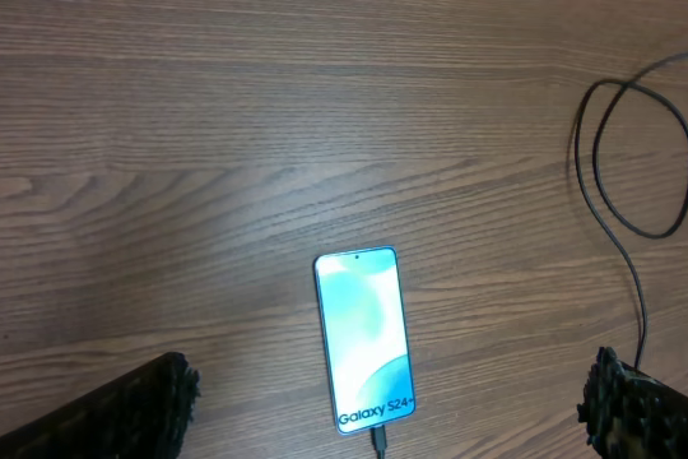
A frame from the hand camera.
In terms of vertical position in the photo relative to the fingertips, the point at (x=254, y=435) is further down.
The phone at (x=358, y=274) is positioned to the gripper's left.
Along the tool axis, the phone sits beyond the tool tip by 9.6 in.
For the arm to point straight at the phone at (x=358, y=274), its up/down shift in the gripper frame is 4.9 in down.
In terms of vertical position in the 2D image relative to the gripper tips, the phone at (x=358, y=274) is further up.
